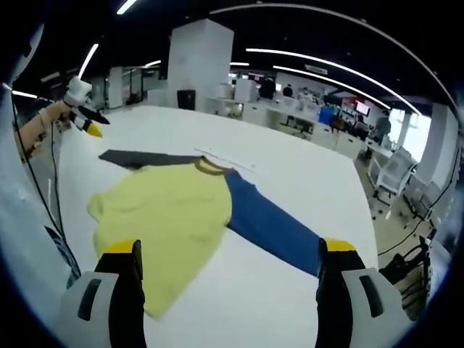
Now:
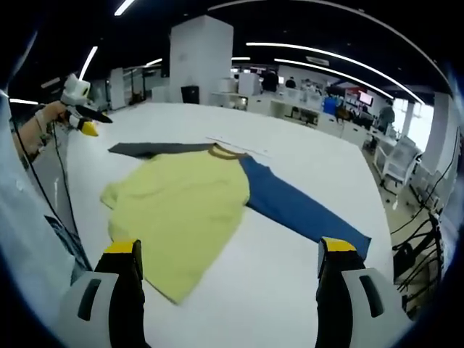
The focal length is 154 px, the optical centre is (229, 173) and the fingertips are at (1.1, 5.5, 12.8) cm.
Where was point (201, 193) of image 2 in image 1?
[183, 210]
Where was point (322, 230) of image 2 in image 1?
[305, 255]
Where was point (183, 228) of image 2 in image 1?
[163, 246]
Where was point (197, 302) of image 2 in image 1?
[175, 317]
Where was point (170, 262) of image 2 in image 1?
[150, 279]
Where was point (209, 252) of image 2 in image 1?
[187, 272]
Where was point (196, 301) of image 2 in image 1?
[174, 317]
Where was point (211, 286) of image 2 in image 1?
[190, 303]
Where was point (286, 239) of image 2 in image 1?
[267, 263]
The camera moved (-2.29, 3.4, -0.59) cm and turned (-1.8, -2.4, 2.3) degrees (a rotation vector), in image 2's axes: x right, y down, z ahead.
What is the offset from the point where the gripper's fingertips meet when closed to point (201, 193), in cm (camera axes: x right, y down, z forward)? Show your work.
Same point in image 1: (183, 210)
Lens distortion: too large to triangulate
Estimated depth ≈ 34.4 cm
Right of the camera ≈ -6.4 cm
Down from the camera ≈ 4.4 cm
Offset = (right, down, depth) − fingertips = (-6.4, 4.4, 34.4) − (1.1, 5.5, 12.8) = (-7.5, -1.1, 21.6) cm
Would the fingertips close on that exact spot? no
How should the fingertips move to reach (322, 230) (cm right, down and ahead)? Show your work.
Same point in image 1: (305, 255)
Lens distortion: too large to triangulate
Estimated depth ≈ 25.9 cm
Right of the camera ≈ 19.3 cm
Down from the camera ≈ 11.8 cm
Offset = (right, down, depth) − fingertips = (19.3, 11.8, 25.9) − (1.1, 5.5, 12.8) = (18.2, 6.3, 13.1) cm
Would the fingertips close on that exact spot? no
